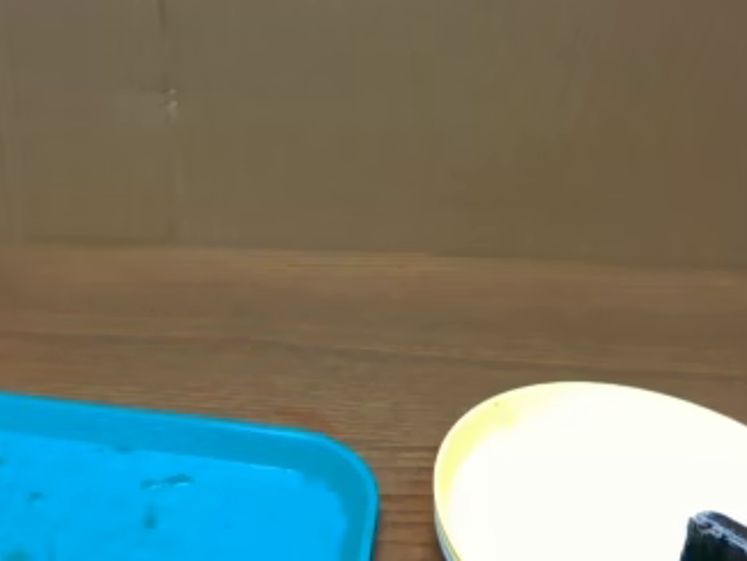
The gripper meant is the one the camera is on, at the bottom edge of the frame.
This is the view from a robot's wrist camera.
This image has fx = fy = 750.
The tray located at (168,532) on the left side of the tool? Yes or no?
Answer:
yes
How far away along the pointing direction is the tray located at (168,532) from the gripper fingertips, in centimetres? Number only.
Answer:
19
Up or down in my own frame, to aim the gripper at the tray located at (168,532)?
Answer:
down
